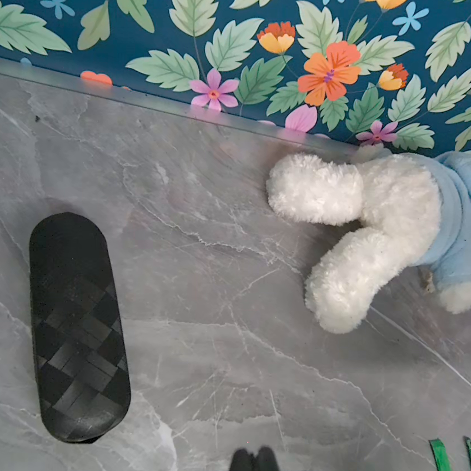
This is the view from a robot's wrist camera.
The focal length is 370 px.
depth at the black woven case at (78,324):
27.3 cm
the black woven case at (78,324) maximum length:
16.5 cm
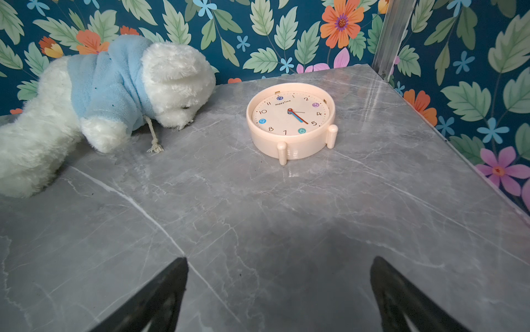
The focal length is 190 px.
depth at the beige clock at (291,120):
24.8 cm
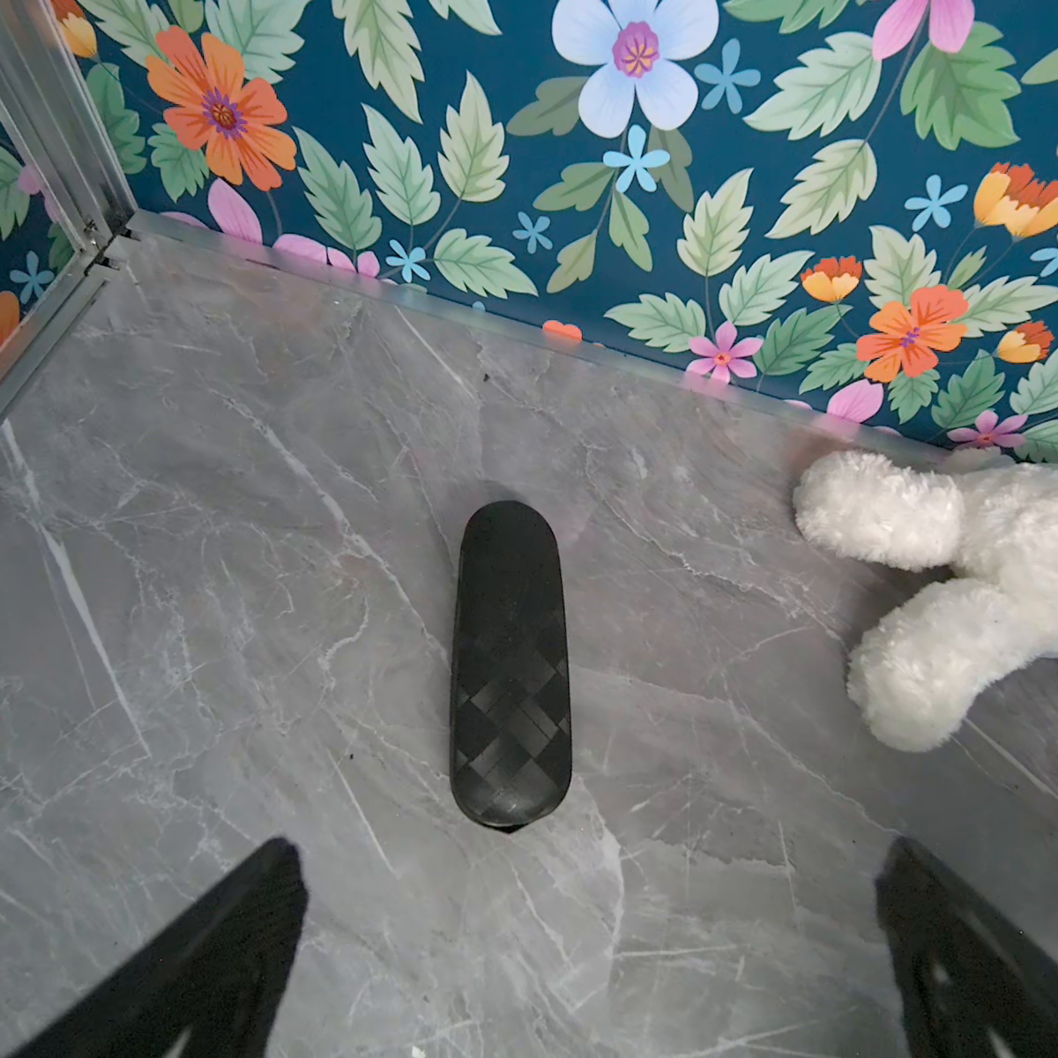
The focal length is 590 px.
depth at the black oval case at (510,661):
30.3 cm
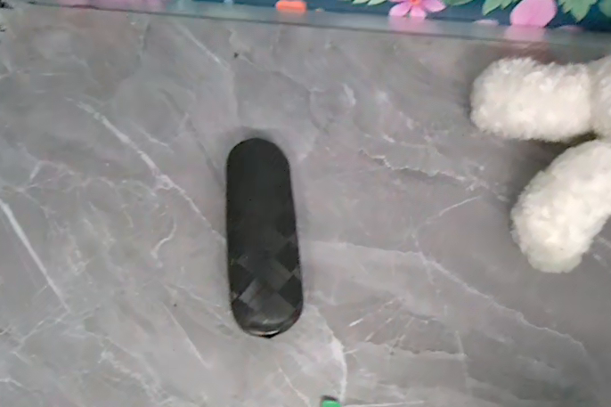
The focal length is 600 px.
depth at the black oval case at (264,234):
48.7 cm
